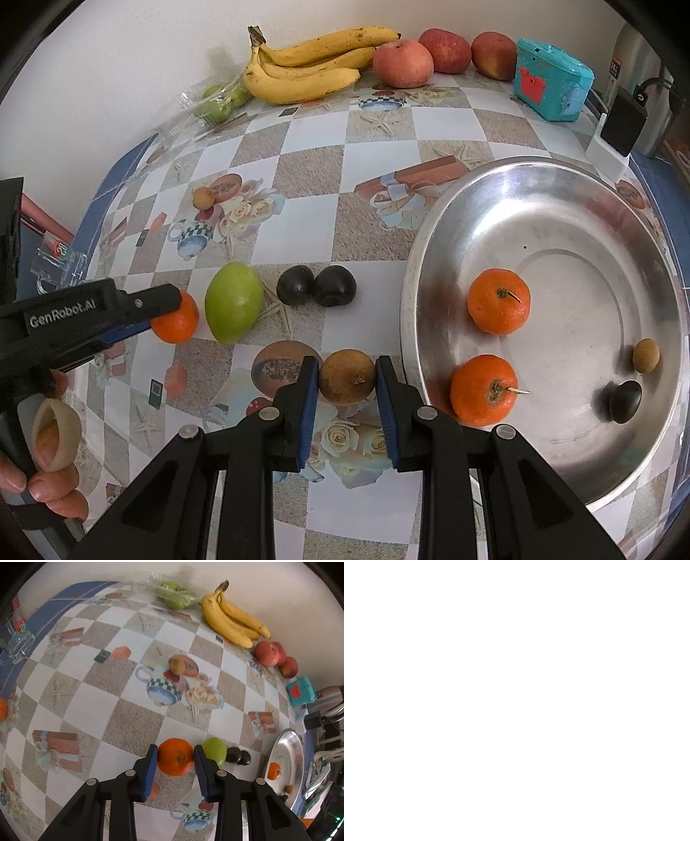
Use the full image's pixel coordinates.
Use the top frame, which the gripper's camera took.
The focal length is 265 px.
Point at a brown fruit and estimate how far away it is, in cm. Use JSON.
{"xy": [345, 376], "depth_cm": 10.8}
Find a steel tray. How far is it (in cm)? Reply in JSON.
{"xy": [560, 207], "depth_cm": 14.3}
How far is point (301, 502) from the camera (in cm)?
12.8
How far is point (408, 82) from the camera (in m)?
0.221
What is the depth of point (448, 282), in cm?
14.7
